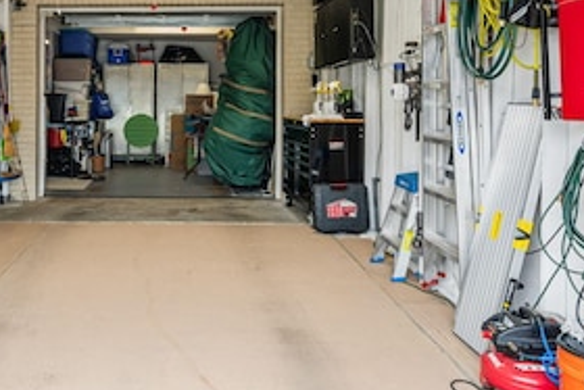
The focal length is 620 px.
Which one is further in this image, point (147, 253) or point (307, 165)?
point (307, 165)

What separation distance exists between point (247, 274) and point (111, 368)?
5.78 ft

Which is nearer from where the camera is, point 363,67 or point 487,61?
point 487,61

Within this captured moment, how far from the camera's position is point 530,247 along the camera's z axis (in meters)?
3.46

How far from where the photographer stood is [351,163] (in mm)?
6130

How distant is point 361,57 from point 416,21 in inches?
33.9

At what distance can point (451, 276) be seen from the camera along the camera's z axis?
434 centimetres

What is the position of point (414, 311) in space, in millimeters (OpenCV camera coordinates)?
(663, 653, 4022)

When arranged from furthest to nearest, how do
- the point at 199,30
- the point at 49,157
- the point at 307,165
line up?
the point at 199,30 → the point at 49,157 → the point at 307,165

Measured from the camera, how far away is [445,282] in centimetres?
436

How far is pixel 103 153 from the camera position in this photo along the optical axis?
34.8ft

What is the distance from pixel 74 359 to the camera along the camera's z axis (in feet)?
9.69

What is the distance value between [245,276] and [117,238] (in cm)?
145

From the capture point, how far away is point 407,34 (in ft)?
16.8

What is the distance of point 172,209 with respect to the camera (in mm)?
6906

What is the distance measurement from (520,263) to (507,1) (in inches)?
50.6

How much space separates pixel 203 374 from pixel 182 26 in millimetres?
7749

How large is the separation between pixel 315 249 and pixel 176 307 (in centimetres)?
188

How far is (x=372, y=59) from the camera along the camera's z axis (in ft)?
19.1

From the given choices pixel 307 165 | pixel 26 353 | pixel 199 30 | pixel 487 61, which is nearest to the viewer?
pixel 26 353

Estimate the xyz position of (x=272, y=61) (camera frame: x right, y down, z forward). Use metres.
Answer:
(-0.26, -1.70, 7.92)

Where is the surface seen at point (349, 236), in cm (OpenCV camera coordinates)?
(47, 35, 598)

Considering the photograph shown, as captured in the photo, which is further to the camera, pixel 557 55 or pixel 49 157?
pixel 49 157
